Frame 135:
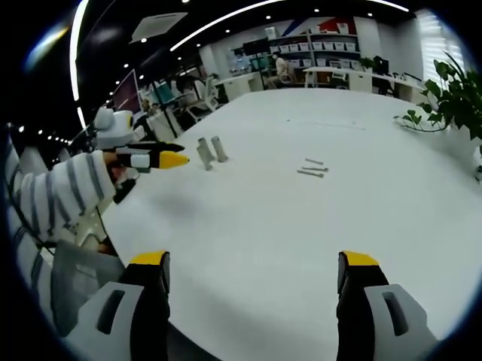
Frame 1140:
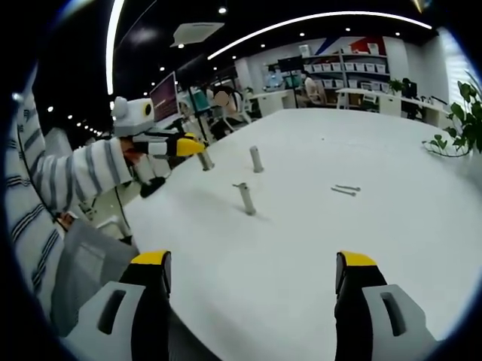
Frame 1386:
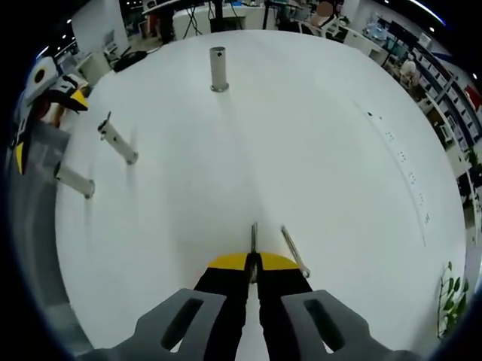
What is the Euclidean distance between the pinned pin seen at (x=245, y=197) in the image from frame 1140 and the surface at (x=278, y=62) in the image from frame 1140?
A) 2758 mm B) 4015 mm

B

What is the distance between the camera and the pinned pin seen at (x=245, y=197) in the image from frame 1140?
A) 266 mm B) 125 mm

A

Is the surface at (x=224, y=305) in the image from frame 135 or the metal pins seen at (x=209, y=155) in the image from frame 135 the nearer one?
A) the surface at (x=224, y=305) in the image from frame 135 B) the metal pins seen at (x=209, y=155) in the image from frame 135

A

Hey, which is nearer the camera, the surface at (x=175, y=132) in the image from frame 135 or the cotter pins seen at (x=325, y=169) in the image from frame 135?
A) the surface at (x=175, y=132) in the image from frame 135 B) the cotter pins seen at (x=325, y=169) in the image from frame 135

B

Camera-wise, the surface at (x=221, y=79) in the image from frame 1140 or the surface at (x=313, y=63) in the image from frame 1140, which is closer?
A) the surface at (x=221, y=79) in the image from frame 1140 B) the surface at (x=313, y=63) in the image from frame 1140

B

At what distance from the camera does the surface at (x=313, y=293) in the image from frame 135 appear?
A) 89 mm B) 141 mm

B

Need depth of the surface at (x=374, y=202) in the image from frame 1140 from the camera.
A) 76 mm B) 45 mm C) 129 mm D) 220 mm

D

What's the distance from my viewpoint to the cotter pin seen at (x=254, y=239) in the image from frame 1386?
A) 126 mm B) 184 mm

A

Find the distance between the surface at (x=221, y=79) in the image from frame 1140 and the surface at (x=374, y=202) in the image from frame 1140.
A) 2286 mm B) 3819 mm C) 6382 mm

C

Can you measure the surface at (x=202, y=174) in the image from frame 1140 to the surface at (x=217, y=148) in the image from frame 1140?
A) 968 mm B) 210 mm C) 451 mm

B

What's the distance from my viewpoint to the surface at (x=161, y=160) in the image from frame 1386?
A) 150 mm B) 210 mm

A

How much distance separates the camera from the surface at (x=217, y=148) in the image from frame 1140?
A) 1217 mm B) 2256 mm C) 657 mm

C

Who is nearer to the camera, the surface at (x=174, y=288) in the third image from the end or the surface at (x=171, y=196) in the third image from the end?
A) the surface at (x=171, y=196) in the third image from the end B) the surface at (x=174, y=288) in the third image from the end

B

